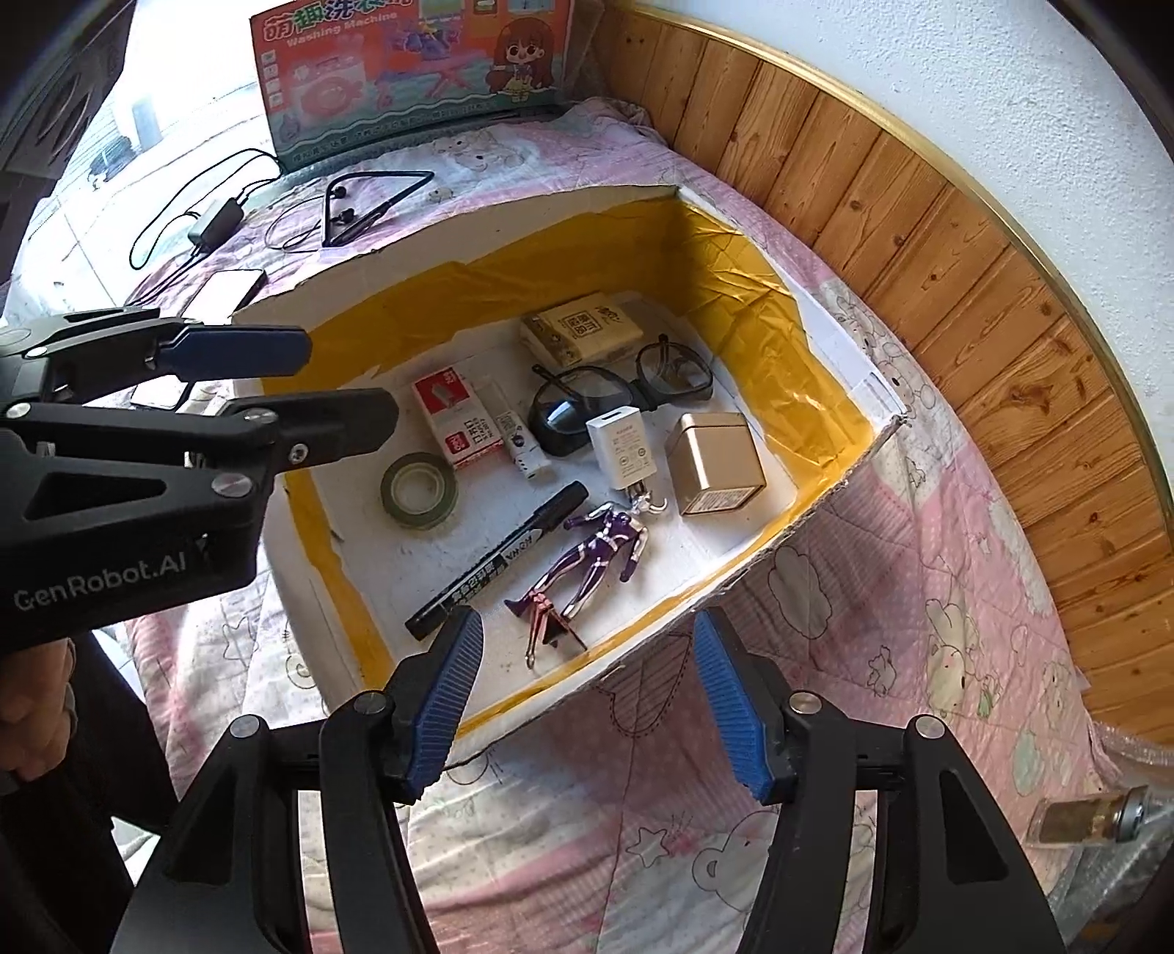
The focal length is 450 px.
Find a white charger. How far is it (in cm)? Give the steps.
Position in the image: (617, 435)
Endpoints: (611, 412), (633, 484)
Size in the image = √((633 - 611)² + (484 - 412)²) = 75 px
True size ≈ 4.5 cm
Distance from the camera = focal length · true size / size in the image = 450 · 4.5 / 75 = 27.0 cm
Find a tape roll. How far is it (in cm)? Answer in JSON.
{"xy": [417, 488], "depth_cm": 26.8}
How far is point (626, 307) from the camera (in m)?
0.346
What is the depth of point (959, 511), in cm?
34.3
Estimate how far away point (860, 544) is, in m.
0.307
